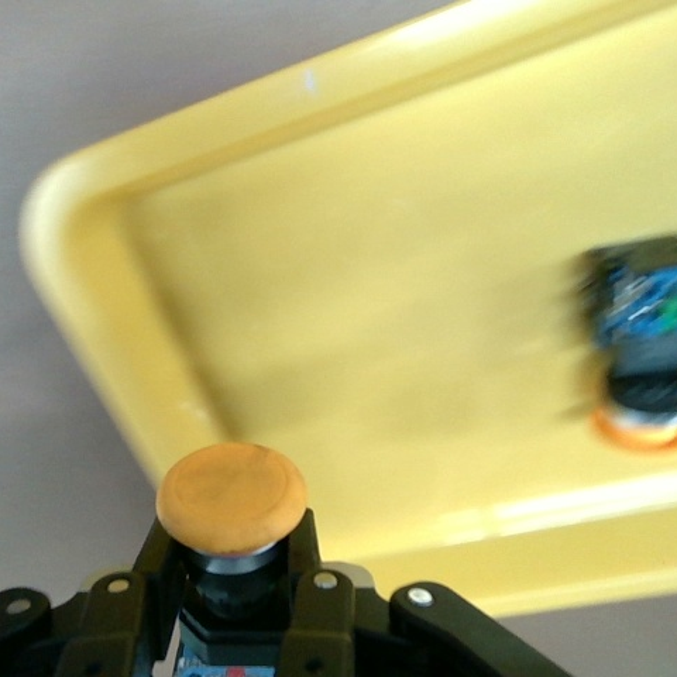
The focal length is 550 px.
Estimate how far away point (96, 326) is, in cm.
20.9
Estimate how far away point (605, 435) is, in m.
0.221
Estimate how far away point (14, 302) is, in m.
0.233
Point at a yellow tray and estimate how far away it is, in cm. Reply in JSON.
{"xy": [316, 267], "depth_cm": 21.5}
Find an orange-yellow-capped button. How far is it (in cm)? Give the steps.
Pixel: (232, 499)
Edge pixels: (157, 499), (305, 499)
Apparent span = 305 - 157 = 148 px
True span ~ 3.9 cm
Depth = focal length * true span / apparent span = 550 * 3.9 / 148 = 14.5 cm
